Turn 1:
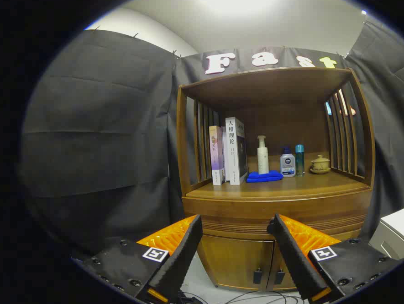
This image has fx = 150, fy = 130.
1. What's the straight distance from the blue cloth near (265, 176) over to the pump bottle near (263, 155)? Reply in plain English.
Straight-line distance, the blue cloth near (265, 176) to the pump bottle near (263, 155): 10.9cm.
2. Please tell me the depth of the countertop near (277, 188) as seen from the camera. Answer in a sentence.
The picture puts the countertop near (277, 188) at a depth of 38.0cm.
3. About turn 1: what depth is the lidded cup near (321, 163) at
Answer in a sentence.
The camera's distance to the lidded cup near (321, 163) comes out to 44.3cm.
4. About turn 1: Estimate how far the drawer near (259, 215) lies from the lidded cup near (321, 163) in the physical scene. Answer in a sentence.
distance from the lidded cup near (321, 163) to the drawer near (259, 215) is roughly 36.8cm
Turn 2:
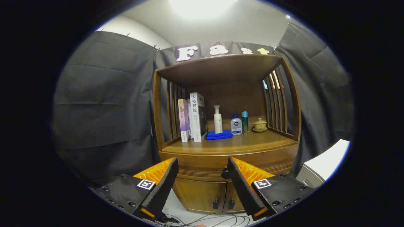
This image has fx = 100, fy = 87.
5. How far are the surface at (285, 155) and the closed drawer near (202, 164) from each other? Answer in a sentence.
The distance of the surface at (285, 155) from the closed drawer near (202, 164) is about 30.5cm.
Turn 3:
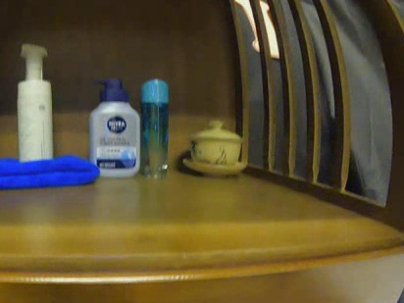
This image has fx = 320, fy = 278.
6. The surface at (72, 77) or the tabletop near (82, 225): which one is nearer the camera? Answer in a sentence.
Of the surface at (72, 77) and the tabletop near (82, 225), nearest the camera position is the tabletop near (82, 225).
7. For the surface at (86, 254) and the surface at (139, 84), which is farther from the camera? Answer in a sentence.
Comparing the surface at (139, 84) and the surface at (86, 254), the more distant object is the surface at (139, 84).
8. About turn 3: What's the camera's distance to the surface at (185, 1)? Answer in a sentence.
The estimated depth of the surface at (185, 1) from the camera is 52.6cm.
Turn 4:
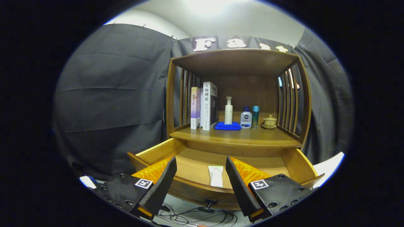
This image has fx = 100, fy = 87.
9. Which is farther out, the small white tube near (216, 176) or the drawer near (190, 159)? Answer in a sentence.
When the small white tube near (216, 176) and the drawer near (190, 159) are compared by camera distance, the farther is the drawer.
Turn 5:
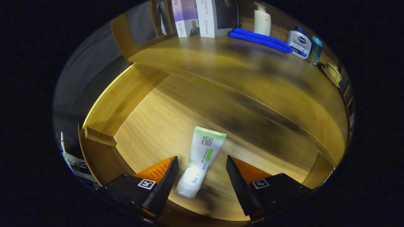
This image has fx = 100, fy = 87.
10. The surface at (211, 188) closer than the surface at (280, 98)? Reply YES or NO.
NO
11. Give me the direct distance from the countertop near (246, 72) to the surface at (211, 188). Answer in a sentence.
Between the countertop near (246, 72) and the surface at (211, 188), the distance is 19.2cm.
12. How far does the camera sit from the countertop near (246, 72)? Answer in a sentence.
The scene depth at the countertop near (246, 72) is 8.7cm.
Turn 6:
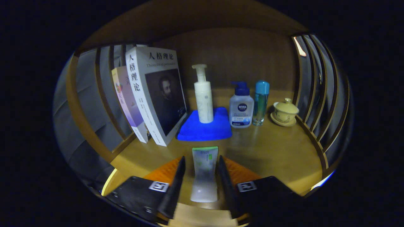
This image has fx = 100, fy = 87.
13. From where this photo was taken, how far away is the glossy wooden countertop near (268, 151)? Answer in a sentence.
The camera's distance to the glossy wooden countertop near (268, 151) comes out to 18.1cm.
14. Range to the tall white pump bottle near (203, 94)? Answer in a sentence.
The estimated depth of the tall white pump bottle near (203, 94) from the camera is 25.0cm.
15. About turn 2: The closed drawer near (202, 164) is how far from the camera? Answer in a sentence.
Measured from the camera, the closed drawer near (202, 164) is 32.6cm away.
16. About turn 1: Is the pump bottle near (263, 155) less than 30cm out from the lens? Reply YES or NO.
NO
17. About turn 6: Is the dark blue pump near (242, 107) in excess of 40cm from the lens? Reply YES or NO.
NO
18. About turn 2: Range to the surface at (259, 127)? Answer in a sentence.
The camera sees the surface at (259, 127) at a depth of 51.8cm.
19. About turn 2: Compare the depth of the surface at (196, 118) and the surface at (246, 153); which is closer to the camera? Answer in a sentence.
Measured from the camera, the closer of the surface at (196, 118) and the surface at (246, 153) is the surface at (246, 153).
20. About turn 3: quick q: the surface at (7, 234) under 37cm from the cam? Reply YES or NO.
YES
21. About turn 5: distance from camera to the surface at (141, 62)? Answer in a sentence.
The range from the camera to the surface at (141, 62) is 13.1cm.
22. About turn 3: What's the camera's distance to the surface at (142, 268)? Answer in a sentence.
Seen from the camera, the surface at (142, 268) lies at a depth of 14.4cm.
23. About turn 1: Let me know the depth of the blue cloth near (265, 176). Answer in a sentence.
The blue cloth near (265, 176) sits 49.0cm from the camera.
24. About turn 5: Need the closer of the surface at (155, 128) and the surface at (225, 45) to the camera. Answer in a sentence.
In the depth comparison of the surface at (155, 128) and the surface at (225, 45), the closer one is the surface at (225, 45).
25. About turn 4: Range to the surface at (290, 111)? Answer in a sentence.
Looking through the camera, the surface at (290, 111) is about 36.9cm away.
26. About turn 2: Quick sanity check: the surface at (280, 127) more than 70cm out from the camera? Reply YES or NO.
NO
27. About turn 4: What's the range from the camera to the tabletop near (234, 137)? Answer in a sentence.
Seen from the camera, the tabletop near (234, 137) lies at a depth of 38.8cm.
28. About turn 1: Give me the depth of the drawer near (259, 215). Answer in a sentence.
The distance between the lens and the drawer near (259, 215) is 32.1cm.
